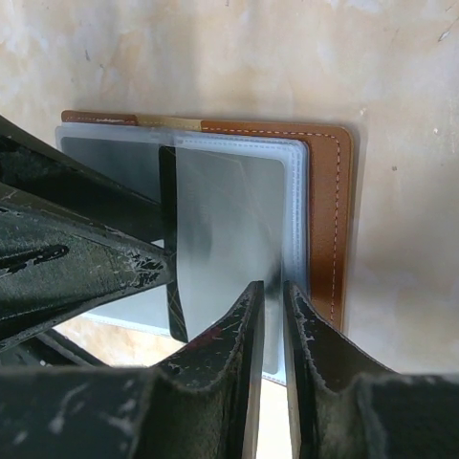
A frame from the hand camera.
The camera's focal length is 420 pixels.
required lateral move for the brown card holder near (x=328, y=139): Right
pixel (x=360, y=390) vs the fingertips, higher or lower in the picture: Lower
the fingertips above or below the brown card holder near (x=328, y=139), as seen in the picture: Below
